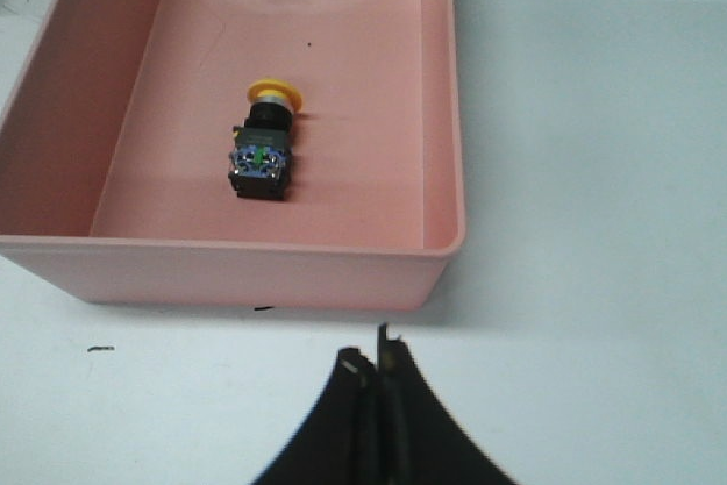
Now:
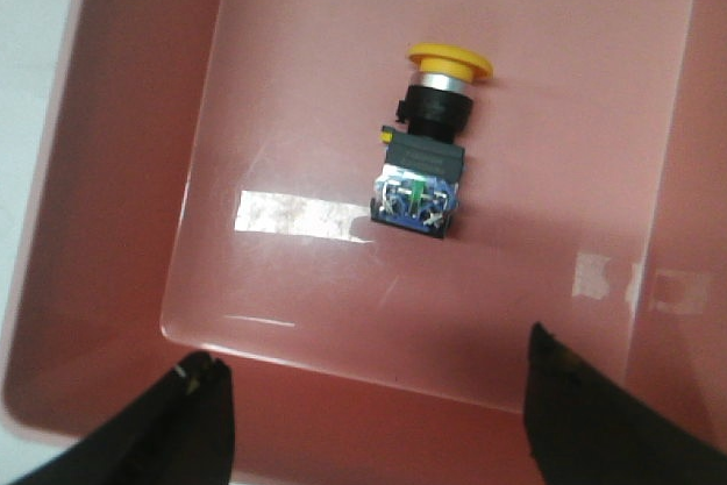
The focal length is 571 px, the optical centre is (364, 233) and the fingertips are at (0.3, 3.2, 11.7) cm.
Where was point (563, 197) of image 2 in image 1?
[364, 170]
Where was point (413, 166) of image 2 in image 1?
[254, 143]
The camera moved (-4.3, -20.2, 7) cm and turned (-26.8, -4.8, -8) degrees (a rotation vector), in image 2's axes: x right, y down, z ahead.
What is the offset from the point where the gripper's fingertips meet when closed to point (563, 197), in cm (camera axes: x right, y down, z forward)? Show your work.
Match in image 1: (364, 170)
Lens distortion: small
With the camera's turn undone = (364, 170) rotated by (26.8, 4.8, 8) degrees = (449, -135)
Shift in y = -135 − 197 = -332 px
Pixels from centre = -135 − 233 = -368 px
Depth = (focal length × move down − pixels from centre × move ahead) / shift = (571 × (-20.2) − (-368) × 7) / (-332) = (-11534.2 − (-2576)) / (-332) = -8958.2 / (-332) = 27.0 cm
Right of the camera = (x − centre x) × depth / focal length = (563 − 364) × 27.0 / 571 = 9.4 cm
Down from the camera = (y − centre y) × depth / focal length = (197 − 233) × 27.0 / 571 = -1.7 cm
From the fingertips = (right, down, depth) − fingertips = (9.4, -1.7, 27.0) − (0.3, 3.2, 11.7) = (9.1, -4.9, 15.3) cm
Between the fingers? no
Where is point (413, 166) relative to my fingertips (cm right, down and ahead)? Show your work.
Match in image 1: (254, 143)
Lens distortion: small
With the camera's turn undone = (254, 143) rotated by (26.8, 4.8, 8) degrees = (323, -189)
Shift in y = -189 − 166 = -355 px
Pixels from centre = -189 − 233 = -422 px
Depth = (focal length × move down − pixels from centre × move ahead) / shift = (571 × (-20.2) − (-422) × 7) / (-355) = (-11534.2 − (-2954)) / (-355) = -8580.2 / (-355) = 24.2 cm
Right of the camera = (x − centre x) × depth / focal length = (413 − 364) × 24.2 / 571 = 2.1 cm
Down from the camera = (y − centre y) × depth / focal length = (166 − 233) × 24.2 / 571 = -2.8 cm
From the fingertips = (right, down, depth) − fingertips = (2.1, -2.8, 24.2) − (0.3, 3.2, 11.7) = (1.8, -6.0, 12.5) cm
Between the fingers? no
